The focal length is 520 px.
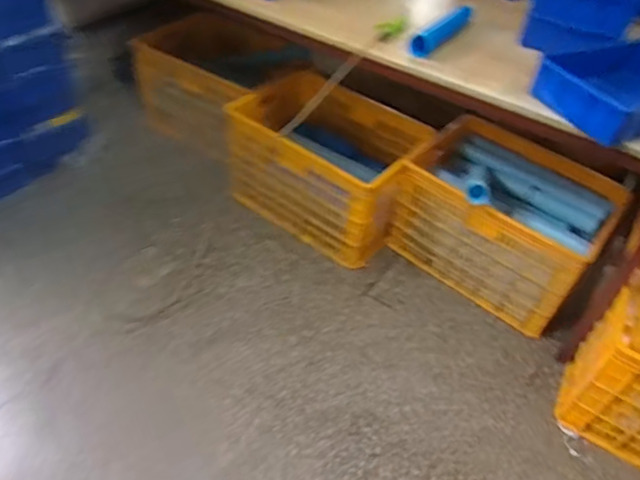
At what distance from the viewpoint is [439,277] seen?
5.844 feet

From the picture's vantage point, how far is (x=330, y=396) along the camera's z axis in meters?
1.469

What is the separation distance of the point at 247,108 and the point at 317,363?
909 millimetres

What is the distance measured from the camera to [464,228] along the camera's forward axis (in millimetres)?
1603

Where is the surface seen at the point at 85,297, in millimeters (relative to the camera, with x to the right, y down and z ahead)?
(-714, 176, 1599)

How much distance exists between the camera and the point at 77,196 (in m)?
1.786

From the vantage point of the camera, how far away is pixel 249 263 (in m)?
1.754

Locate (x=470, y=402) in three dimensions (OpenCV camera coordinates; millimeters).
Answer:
(441, 475, 1507)

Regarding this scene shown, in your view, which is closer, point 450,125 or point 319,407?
point 319,407

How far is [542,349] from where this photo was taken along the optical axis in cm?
161.6

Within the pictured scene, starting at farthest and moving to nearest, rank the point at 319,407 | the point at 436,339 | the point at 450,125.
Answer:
the point at 450,125
the point at 436,339
the point at 319,407

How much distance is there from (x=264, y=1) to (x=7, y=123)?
93.4cm

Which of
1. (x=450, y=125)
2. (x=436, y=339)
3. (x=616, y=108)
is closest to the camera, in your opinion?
(x=616, y=108)

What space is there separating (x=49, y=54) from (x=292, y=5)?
81.9 centimetres

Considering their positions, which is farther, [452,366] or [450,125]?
[450,125]

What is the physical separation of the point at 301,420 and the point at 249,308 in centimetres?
40.2

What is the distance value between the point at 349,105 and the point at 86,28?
37.81 inches

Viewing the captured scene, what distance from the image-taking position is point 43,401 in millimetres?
1401

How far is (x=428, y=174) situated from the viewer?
160.4 cm

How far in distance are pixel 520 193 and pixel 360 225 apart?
554mm

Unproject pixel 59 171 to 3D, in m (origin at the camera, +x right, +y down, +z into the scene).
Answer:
(-0.900, -0.238, 1.809)

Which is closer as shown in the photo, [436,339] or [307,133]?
[436,339]

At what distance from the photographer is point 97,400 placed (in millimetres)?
1407
